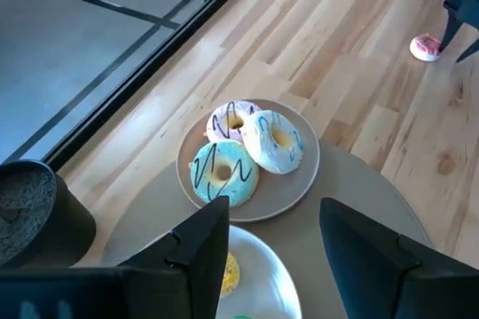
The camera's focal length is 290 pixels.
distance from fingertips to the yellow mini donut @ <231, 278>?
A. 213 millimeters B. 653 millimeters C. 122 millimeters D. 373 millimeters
A.
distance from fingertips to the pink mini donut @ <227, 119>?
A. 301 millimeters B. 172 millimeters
A.
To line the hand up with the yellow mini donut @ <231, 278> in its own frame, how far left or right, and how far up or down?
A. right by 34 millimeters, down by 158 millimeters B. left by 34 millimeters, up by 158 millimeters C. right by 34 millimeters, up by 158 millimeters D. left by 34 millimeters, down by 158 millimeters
D.
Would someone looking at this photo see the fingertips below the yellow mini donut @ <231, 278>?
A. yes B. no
B.
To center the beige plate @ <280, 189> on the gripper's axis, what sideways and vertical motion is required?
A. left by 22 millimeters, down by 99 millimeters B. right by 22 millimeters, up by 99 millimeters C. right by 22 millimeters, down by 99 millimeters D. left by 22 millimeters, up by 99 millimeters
C.
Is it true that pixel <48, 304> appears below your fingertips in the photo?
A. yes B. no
A.
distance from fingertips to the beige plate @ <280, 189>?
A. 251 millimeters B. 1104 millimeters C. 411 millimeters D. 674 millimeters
A.
